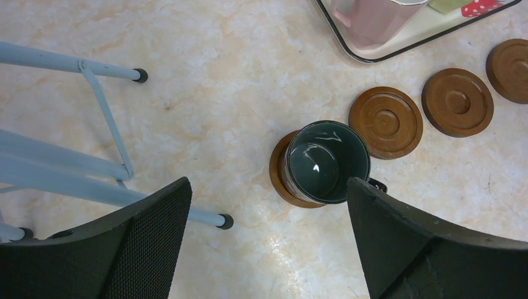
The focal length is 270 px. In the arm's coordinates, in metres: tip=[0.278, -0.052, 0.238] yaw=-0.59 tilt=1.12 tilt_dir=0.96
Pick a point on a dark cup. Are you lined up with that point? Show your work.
Dark cup: at (325, 157)
Where the gripper would land, going straight down: (260, 204)
Error right in the image ≈ 0.089 m
Error up in the image ≈ 0.063 m
Image right, in the arm's axes = (cos(yaw), sin(yaw)) = (cos(-0.59), sin(-0.59)) = (0.831, -0.556)
Image up, in the arm's axes = (-sin(yaw), cos(yaw)) = (0.556, 0.831)
Move = error right * image right + error up * image up = 0.089 * (0.831, -0.556) + 0.063 * (0.556, 0.831) = (0.109, 0.003) m
New position = tip + move = (0.278, -0.052) + (0.109, 0.003) = (0.387, -0.049) m
Length of the move = sqrt(0.109^2 + 0.003^2) = 0.109 m
Lined up (within 0.02 m)? 0.109 >= 0.02, so no
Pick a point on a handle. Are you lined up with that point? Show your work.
Handle: at (340, 15)
Where the gripper would land, going straight down: (260, 204)
Error right in the image ≈ 0.106 m
Error up in the image ≈ 0.253 m
Image right, in the arm's axes = (cos(yaw), sin(yaw)) = (cos(-0.59), sin(-0.59)) = (0.831, -0.556)
Image up, in the arm's axes = (-sin(yaw), cos(yaw)) = (0.556, 0.831)
Move = error right * image right + error up * image up = 0.106 * (0.831, -0.556) + 0.253 * (0.556, 0.831) = (0.229, 0.151) m
New position = tip + move = (0.278, -0.052) + (0.229, 0.151) = (0.507, 0.099) m
Length of the move = sqrt(0.229^2 + 0.151^2) = 0.274 m
Lined up (within 0.02 m)? 0.274 >= 0.02, so no
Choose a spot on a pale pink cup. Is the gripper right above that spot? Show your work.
Pale pink cup: at (375, 20)
Where the gripper would land, going straight down: (260, 204)
Error right in the image ≈ 0.144 m
Error up in the image ≈ 0.230 m
Image right, in the arm's axes = (cos(yaw), sin(yaw)) = (cos(-0.59), sin(-0.59)) = (0.831, -0.556)
Image up, in the arm's axes = (-sin(yaw), cos(yaw)) = (0.556, 0.831)
Move = error right * image right + error up * image up = 0.144 * (0.831, -0.556) + 0.230 * (0.556, 0.831) = (0.248, 0.111) m
New position = tip + move = (0.278, -0.052) + (0.248, 0.111) = (0.526, 0.059) m
Length of the move = sqrt(0.248^2 + 0.111^2) = 0.272 m
Lined up (within 0.02 m)? 0.272 >= 0.02, so no
